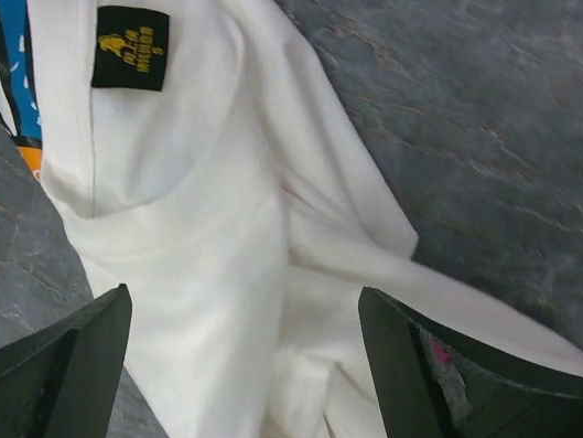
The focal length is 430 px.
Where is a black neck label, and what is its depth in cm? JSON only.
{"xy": [133, 34], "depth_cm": 19.2}
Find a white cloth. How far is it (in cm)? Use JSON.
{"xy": [226, 193], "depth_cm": 20.1}
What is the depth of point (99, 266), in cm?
22.9
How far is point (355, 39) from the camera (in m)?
0.217
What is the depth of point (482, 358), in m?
0.086
